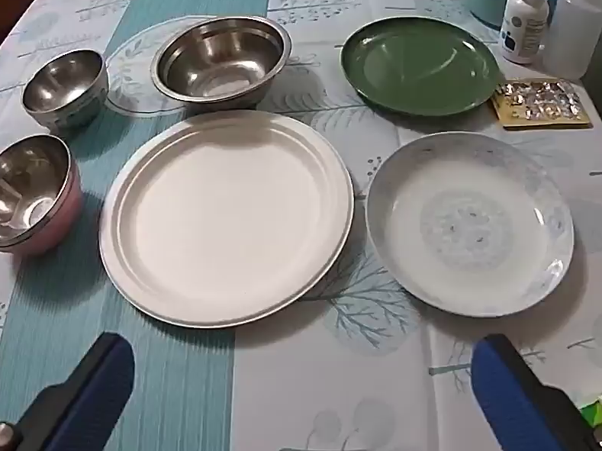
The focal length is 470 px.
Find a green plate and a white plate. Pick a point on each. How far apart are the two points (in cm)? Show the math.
Green plate: pixel (421, 67), depth: about 50.1 cm
White plate: pixel (230, 211), depth: about 41.9 cm
Difference across the image: about 25.8 cm
Depth difference = 50.1 - 41.9 = 8.2 cm
Total distance = sqrt(difference across the image^2 + depth difference^2) = sqrt(25.8^2 + 8.2^2) = 27.1 cm
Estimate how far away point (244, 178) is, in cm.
43.8
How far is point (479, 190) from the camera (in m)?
0.41
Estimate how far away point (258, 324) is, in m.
0.36
